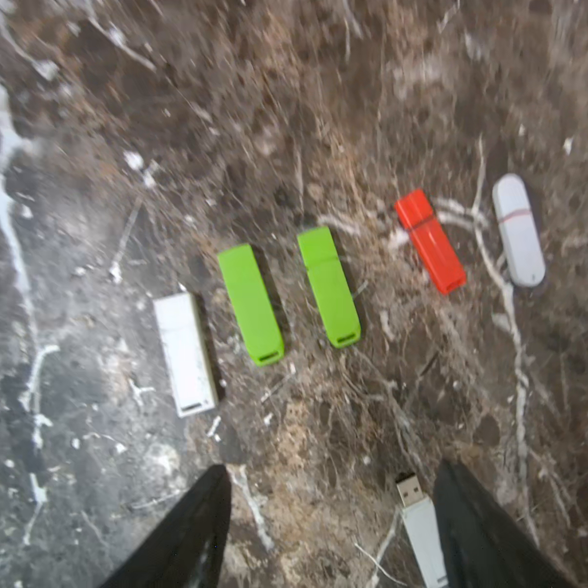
1. Not the length, the width: how wide is the flat white drive at (186, 355) (cm)? No need to be exact.
2 cm
2. Can I get the width of the rounded white drive at (520, 230) (cm)? No need to be exact.
2 cm
3. Estimate how far from the lens the rounded white drive at (520, 230) is. (Unit: cm) No need to be exact.
19 cm
4. how far between the rounded white drive at (520, 230) and the uncapped white USB drive at (420, 526)
(Unit: cm) No need to be exact.
16 cm
5. distance from camera to the uncapped white USB drive at (420, 526) (cm)? No need to be exact.
17 cm
